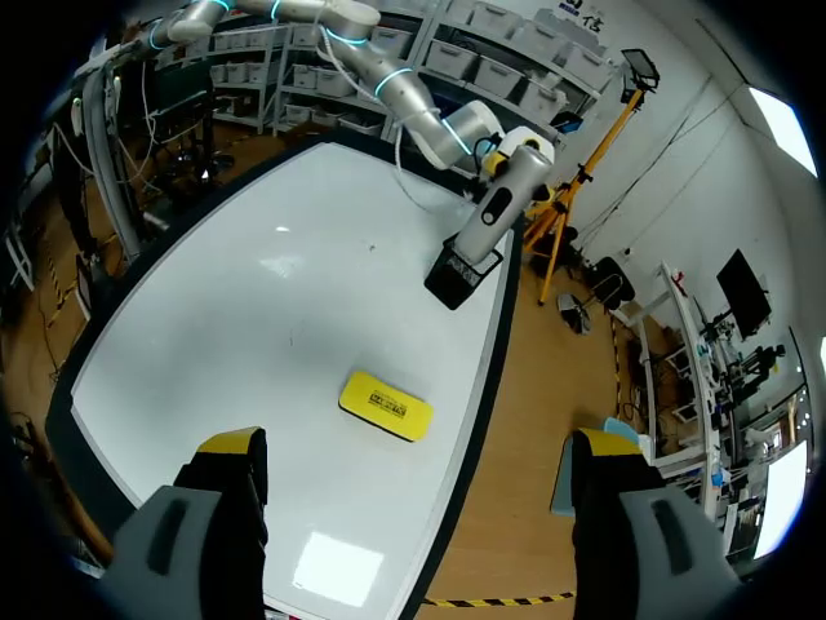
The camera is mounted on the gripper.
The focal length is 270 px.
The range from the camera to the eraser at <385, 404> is 307 mm.
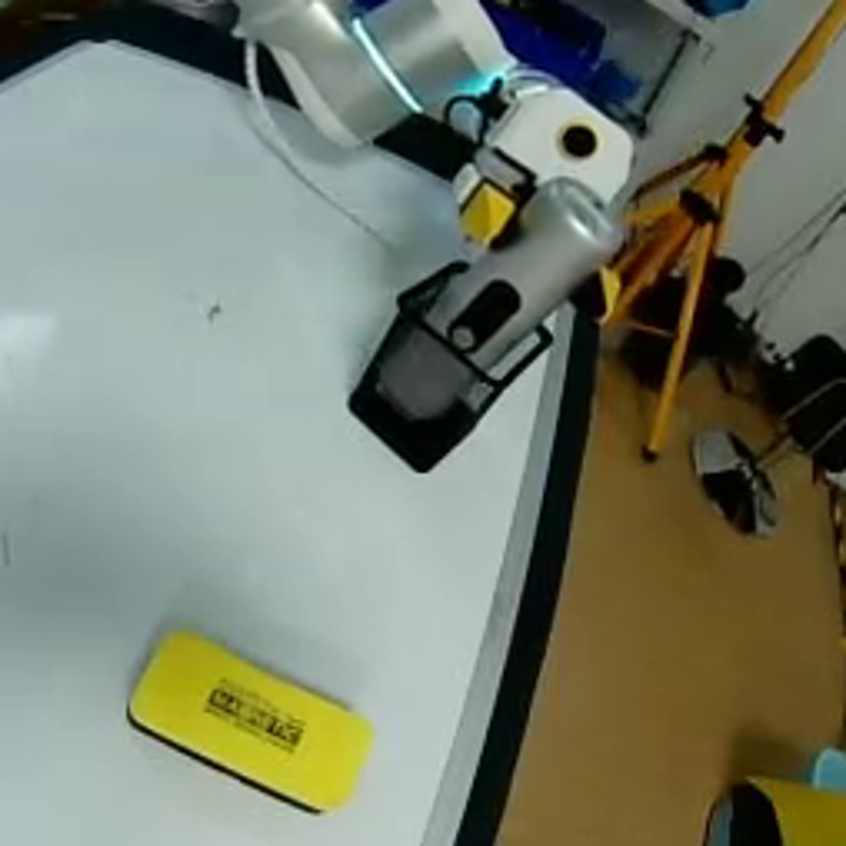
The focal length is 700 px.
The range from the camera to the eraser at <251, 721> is 306 mm.
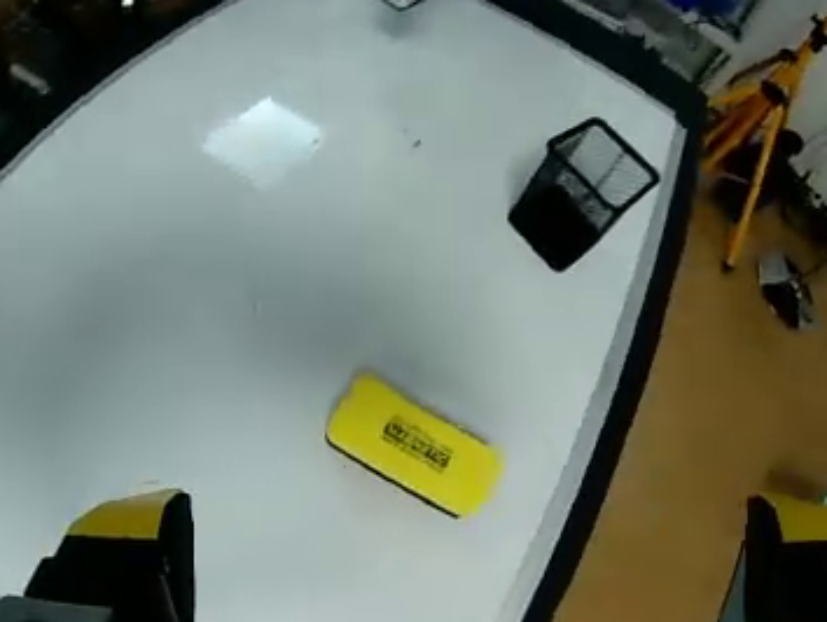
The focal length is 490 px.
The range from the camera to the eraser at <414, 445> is 297 mm.
